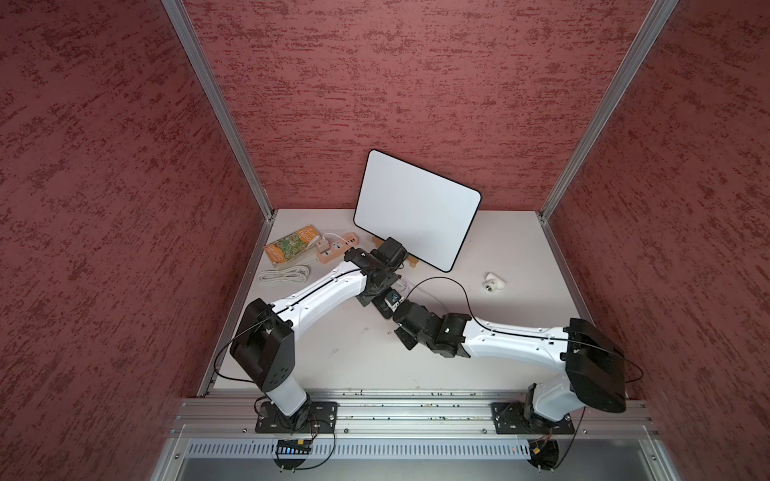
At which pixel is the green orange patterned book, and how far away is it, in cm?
(300, 247), 107.6 cm
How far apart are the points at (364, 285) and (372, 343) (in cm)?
37.7
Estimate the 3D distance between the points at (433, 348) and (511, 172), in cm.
79.4
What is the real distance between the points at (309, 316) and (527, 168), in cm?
98.6
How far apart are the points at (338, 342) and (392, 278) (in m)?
0.291
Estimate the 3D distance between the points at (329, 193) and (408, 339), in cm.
71.1
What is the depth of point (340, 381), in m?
0.815
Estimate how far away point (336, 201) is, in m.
1.227
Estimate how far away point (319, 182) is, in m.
1.160
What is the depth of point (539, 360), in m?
0.474
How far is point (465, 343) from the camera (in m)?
0.549
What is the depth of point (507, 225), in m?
1.210
